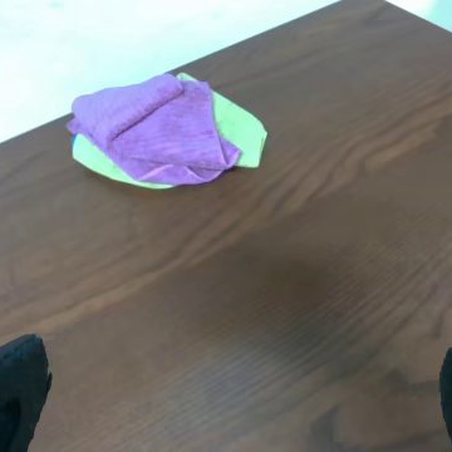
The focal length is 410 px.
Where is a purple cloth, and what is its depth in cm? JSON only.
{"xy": [146, 121], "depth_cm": 45.2}
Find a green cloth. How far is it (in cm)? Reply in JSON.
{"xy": [240, 127], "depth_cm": 48.5}
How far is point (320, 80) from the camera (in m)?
0.568
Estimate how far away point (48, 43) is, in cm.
56.1
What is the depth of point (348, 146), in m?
0.482
